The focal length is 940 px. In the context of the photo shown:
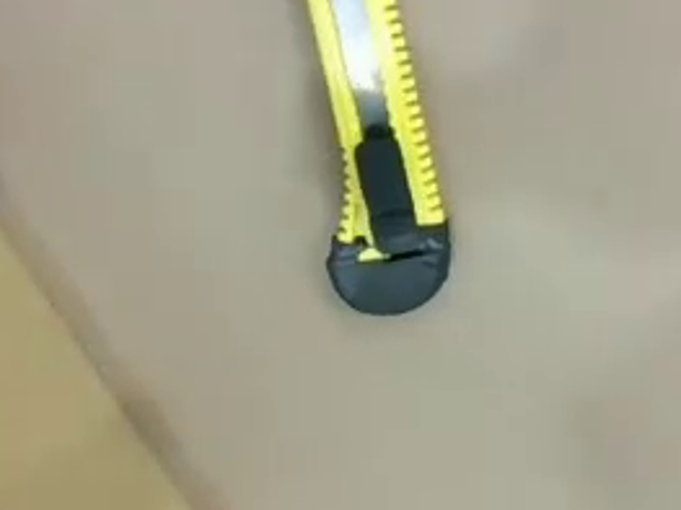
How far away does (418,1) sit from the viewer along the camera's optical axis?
26.3cm

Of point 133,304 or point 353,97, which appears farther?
point 133,304

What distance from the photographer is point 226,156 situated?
0.29m

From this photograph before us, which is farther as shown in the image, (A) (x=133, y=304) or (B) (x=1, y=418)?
(A) (x=133, y=304)

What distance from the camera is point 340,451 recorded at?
0.32 meters

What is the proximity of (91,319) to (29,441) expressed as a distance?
54mm

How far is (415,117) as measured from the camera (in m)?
0.27

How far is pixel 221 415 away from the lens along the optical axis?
1.056ft

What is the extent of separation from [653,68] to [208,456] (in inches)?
7.89

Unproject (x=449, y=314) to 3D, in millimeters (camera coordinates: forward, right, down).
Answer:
(295, 34, 19)

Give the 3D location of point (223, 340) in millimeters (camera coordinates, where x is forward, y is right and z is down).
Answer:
(312, -39, 29)

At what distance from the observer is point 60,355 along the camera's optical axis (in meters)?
0.31

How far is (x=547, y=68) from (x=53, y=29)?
154mm

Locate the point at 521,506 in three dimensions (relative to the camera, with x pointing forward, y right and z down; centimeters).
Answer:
(31.5, 6.3, 8.7)

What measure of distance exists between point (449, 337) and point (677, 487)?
0.320 feet

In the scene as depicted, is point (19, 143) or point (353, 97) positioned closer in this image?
point (353, 97)

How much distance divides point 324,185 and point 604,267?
0.09m

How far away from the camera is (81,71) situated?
11.33 inches

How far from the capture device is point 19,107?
0.969 ft

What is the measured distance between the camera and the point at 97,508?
0.29 m

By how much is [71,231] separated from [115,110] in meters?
0.05
